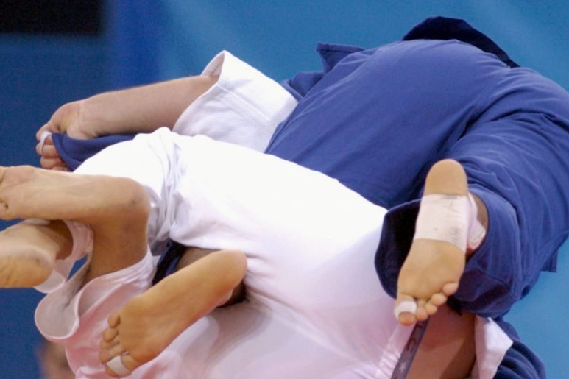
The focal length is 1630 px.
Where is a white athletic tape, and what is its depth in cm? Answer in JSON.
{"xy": [444, 218], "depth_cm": 209.4}
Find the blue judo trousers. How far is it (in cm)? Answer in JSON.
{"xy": [469, 129], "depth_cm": 259.0}
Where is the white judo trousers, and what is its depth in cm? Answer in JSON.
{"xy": [263, 338], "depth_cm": 238.9}
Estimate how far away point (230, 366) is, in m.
2.388
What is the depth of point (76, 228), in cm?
231.8
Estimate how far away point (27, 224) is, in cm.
230.5
